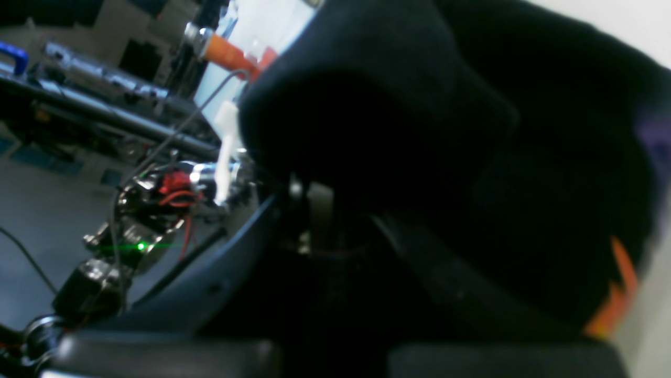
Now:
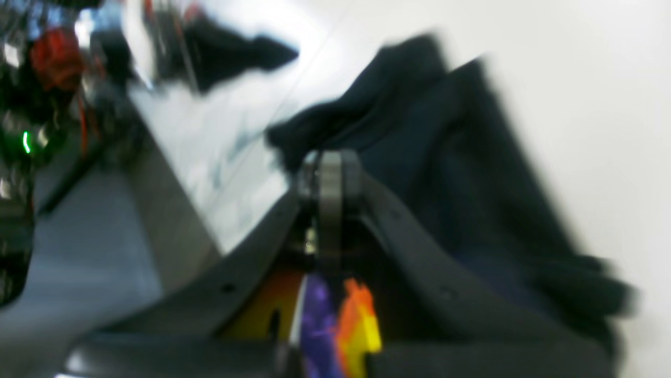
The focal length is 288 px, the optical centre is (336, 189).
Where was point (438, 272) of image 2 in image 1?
on the gripper
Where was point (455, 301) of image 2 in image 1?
on the gripper
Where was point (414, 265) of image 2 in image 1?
on the gripper
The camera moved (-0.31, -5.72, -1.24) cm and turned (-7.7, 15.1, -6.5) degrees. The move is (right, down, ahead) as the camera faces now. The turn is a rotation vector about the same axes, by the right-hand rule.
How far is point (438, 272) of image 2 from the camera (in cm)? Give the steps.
In image 1: it moves with the camera, so can't triangulate
Depth: about 6.2 cm
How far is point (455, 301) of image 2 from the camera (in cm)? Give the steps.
In image 1: it moves with the camera, so can't triangulate
Depth: about 5.5 cm
